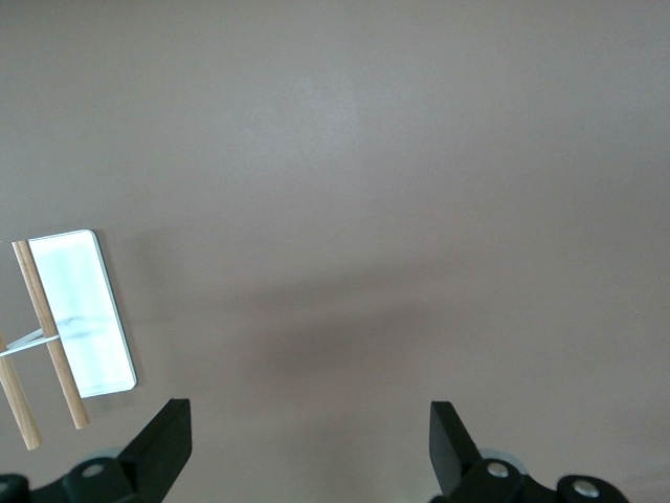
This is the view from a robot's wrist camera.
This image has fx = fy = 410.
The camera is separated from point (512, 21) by 518 mm.
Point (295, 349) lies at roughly 595 mm from the camera.
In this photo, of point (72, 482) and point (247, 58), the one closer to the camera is point (72, 482).
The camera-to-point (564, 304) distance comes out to 590 mm.
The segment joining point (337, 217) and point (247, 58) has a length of 237 mm.
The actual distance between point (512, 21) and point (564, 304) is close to 394 mm.
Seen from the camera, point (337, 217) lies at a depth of 561 mm.
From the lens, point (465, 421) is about 622 mm away.
